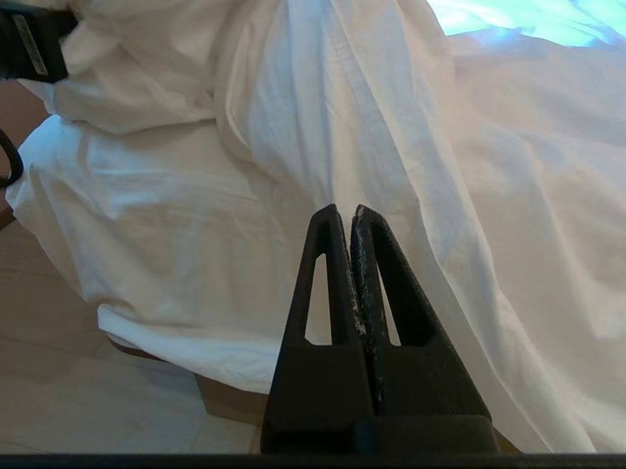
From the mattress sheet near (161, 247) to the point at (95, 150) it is 0.129 m.
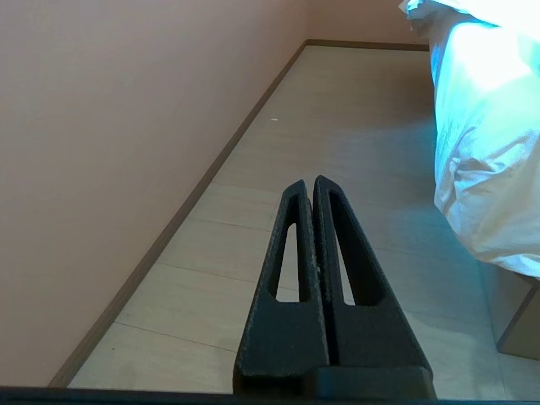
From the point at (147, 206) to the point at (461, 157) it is 0.704 m.
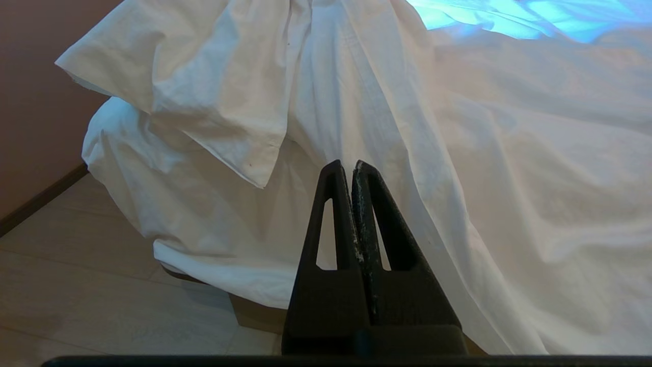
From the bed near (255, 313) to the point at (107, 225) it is 0.647 m.
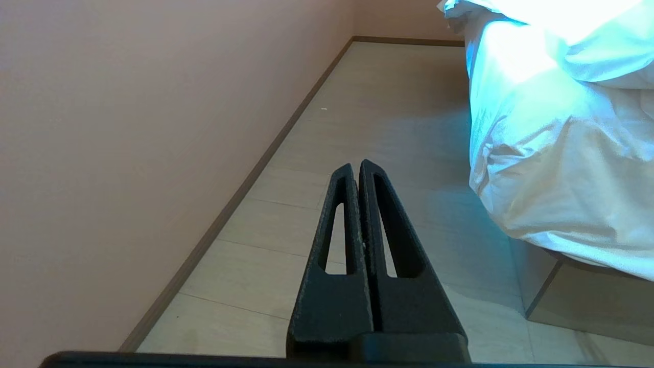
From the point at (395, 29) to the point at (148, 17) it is 2.045 m.
